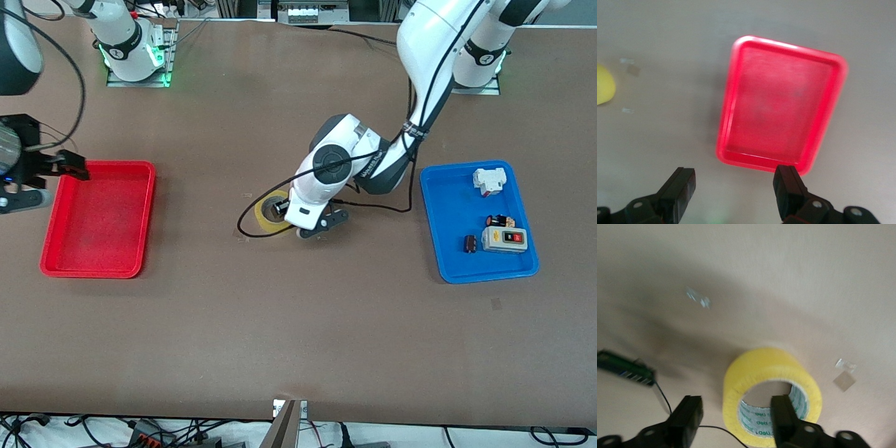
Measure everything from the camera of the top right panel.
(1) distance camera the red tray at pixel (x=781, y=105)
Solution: About 18.4 inches.
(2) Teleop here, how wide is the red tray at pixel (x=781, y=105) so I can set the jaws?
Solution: The red tray at pixel (x=781, y=105): about 10.6 inches.
